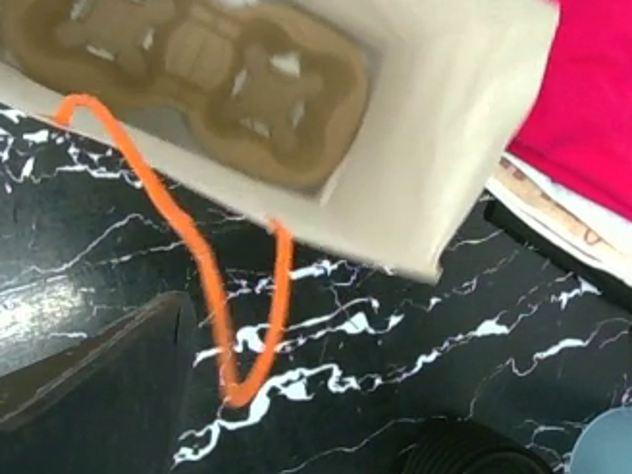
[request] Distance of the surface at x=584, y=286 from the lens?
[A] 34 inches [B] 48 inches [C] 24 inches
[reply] C
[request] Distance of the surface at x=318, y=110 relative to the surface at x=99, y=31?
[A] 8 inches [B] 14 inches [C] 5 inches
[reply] C
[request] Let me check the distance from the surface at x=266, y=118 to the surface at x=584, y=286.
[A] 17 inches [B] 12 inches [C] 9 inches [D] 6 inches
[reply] B
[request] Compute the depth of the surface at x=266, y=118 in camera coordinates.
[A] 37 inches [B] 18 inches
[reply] B
